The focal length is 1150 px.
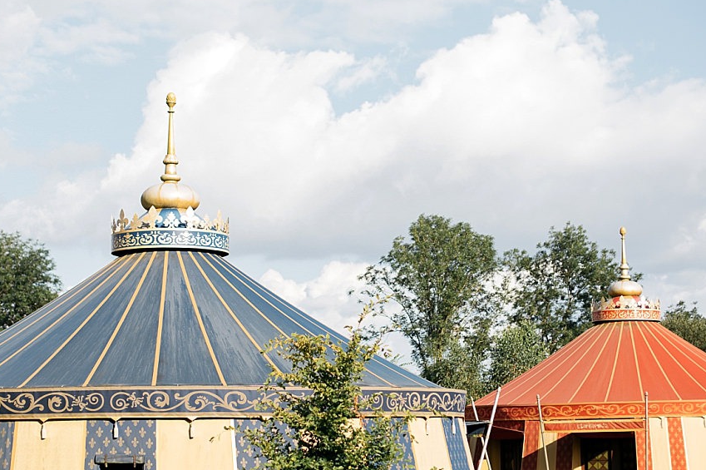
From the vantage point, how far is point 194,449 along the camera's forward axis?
46.2 feet

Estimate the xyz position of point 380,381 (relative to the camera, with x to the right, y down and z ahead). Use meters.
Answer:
(0.38, 2.04, 16.07)

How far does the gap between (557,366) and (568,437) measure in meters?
2.44

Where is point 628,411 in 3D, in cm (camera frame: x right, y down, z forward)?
(556, 356, 2345)

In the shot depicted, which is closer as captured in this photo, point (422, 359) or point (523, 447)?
point (523, 447)

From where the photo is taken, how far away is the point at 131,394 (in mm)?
14066

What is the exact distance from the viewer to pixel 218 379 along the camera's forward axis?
14.7 metres

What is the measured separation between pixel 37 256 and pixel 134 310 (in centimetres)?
2978

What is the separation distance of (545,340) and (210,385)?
33.0 m

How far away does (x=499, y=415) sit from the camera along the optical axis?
24687 millimetres

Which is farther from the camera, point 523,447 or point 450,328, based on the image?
point 450,328

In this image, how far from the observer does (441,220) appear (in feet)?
132

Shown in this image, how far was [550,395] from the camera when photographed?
2442cm

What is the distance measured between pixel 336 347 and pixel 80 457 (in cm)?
454

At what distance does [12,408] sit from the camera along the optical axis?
46.6 feet

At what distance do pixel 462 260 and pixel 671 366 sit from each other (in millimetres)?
15216

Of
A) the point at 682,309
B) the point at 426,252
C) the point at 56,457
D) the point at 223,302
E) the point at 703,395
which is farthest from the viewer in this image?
the point at 682,309

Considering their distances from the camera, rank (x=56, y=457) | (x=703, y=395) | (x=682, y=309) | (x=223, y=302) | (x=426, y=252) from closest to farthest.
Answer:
(x=56, y=457) < (x=223, y=302) < (x=703, y=395) < (x=426, y=252) < (x=682, y=309)

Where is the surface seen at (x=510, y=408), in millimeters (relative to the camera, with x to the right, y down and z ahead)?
(3330, 3666, 24426)

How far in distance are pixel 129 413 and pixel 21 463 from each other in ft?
4.73

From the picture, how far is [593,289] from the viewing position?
153 ft

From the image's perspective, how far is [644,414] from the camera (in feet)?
76.5
